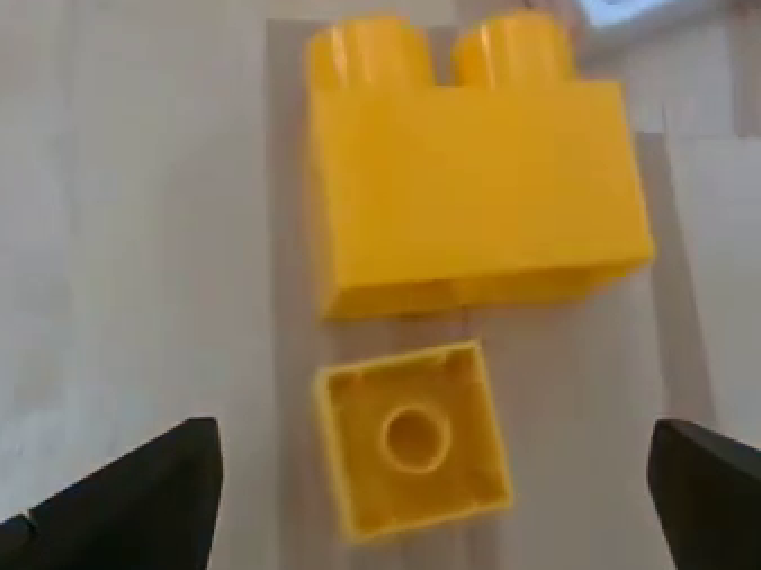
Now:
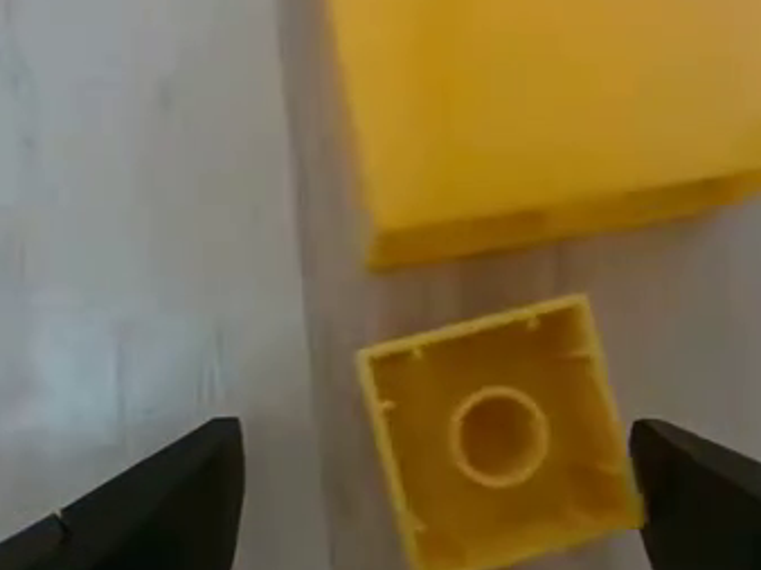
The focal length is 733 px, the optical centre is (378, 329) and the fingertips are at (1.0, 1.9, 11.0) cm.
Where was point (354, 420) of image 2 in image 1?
[307, 428]
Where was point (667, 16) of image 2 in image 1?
[537, 161]
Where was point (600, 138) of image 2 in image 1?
[490, 237]
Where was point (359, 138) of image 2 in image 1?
[328, 222]
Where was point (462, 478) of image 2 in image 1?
[387, 466]
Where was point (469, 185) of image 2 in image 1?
[402, 261]
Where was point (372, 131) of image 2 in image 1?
[338, 221]
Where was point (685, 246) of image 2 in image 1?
[558, 322]
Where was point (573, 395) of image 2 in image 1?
[468, 412]
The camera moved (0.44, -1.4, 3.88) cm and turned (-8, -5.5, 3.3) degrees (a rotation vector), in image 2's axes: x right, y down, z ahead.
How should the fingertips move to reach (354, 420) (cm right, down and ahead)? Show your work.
In image 1: (307, 428)
Lens distortion: small
Corrected for the turn = (307, 428) rotated by (8, 5.5, -3.3) degrees = (381, 327)
Disparity in y = 327 - 420 = -93 px
Pixels from centre = 327 - 329 = -2 px
Depth = (focal length * move down - pixels from centre * move ahead) / disparity = (733 * (-1.4) - (-2) * 3.88) / (-93) = (-1026.2 - (-7.76)) / (-93) = -1018.44 / (-93) = 11.0 cm
Right of the camera = (x - centre x) * depth / focal length = (354 - 378) * 11.0 / 733 = -0.4 cm
Down from the camera = (y - centre y) * depth / focal length = (420 - 329) * 11.0 / 733 = 1.4 cm
From the fingertips = (right, down, depth) - fingertips = (-0.4, 1.4, 11.0) - (1.0, 1.9, 11.0) = (-1.4, -0.5, 0.0) cm
Between the fingers? yes
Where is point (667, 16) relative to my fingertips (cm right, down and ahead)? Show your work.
In image 1: (537, 161)
Lens distortion: small
Corrected for the turn = (537, 161) rotated by (8, 5.5, -3.3) degrees = (608, 31)
Disparity in x = 608 - 667 = -59 px
Pixels from centre = 608 - 378 = 230 px
Depth = (focal length * move right - pixels from centre * move ahead) / disparity = (733 * 0.44 - 230 * 3.88) / (-59) = (322.52 - 892.4) / (-59) = -569.88 / (-59) = 9.7 cm
Right of the camera = (x - centre x) * depth / focal length = (667 - 378) * 9.7 / 733 = 3.8 cm
Down from the camera = (y - centre y) * depth / focal length = (16 - 329) * 9.7 / 733 = -4.1 cm
From the fingertips = (right, down, depth) - fingertips = (3.8, -4.1, 9.7) - (1.0, 1.9, 11.0) = (2.8, -6.0, -1.3) cm
Between the fingers? no
